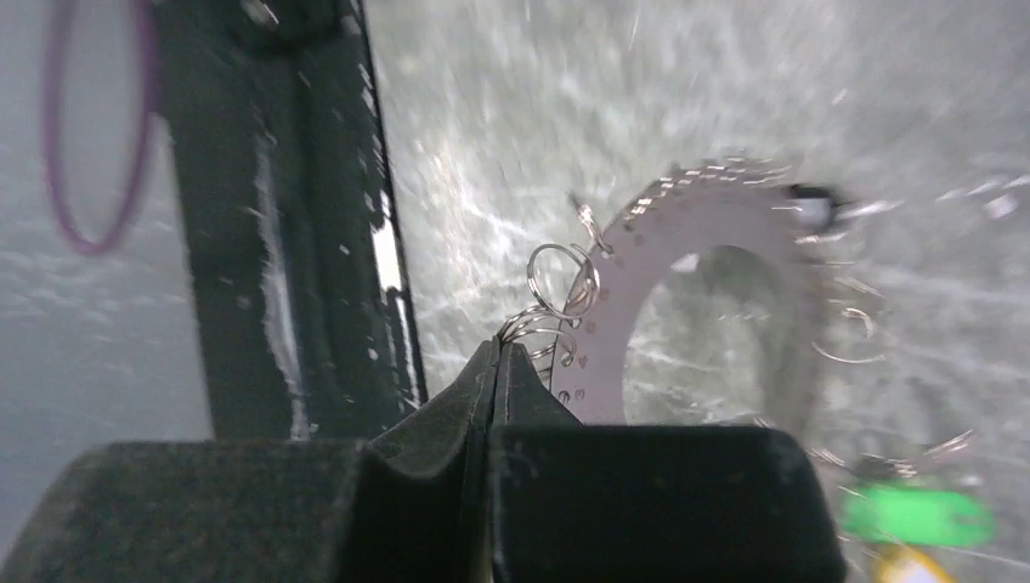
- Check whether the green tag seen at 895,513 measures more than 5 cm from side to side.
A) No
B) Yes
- A
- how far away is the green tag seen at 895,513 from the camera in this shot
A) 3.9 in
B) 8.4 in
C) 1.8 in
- B
